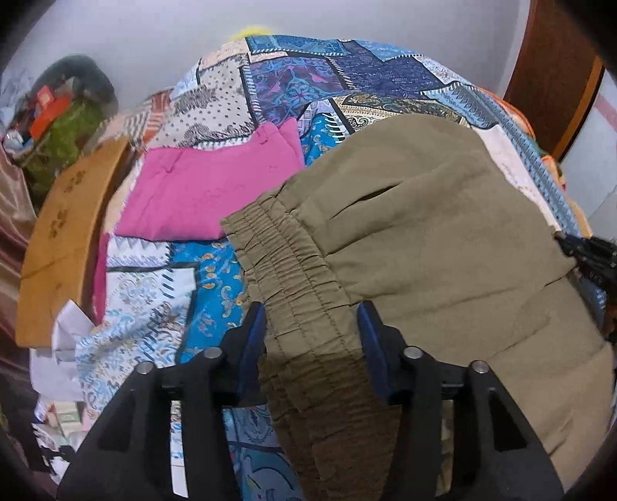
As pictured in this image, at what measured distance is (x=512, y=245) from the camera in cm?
11.7

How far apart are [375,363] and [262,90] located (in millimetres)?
490

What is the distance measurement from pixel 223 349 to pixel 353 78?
1.719ft

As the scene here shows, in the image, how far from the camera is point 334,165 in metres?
0.179

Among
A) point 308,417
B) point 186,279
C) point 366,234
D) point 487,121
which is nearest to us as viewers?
point 308,417

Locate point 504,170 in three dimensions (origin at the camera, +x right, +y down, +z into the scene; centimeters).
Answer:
(29.7, -11.8, 25.4)

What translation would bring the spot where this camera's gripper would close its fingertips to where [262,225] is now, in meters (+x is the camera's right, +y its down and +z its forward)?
(-0.032, -0.051, 0.032)

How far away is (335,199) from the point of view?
154 millimetres

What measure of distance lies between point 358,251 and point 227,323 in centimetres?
12.3

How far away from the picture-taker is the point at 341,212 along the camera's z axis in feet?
0.475

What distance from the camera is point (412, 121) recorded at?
0.660 feet

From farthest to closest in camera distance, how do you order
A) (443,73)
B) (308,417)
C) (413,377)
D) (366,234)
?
(443,73)
(366,234)
(308,417)
(413,377)

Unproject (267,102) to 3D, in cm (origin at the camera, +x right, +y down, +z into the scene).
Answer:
(-7.9, -27.6, 38.2)

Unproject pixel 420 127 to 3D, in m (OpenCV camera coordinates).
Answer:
(0.112, -0.122, 0.197)

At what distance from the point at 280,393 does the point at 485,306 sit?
0.114 metres

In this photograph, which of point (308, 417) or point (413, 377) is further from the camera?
point (308, 417)

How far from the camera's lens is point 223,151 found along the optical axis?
31.8 centimetres

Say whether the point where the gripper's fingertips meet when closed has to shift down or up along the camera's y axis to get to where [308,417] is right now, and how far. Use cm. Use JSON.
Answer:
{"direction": "down", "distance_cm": 4.0}

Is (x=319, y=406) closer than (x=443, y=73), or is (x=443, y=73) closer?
(x=319, y=406)

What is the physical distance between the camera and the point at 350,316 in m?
0.109

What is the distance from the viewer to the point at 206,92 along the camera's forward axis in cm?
37.0

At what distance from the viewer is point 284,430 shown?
0.290ft

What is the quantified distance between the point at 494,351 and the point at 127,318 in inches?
10.79

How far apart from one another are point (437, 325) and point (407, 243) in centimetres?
4.9

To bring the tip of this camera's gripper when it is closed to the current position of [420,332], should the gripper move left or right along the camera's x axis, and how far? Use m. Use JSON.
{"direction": "right", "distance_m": 0.053}

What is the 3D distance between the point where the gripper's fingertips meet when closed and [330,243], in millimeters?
40

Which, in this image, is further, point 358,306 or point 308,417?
point 358,306
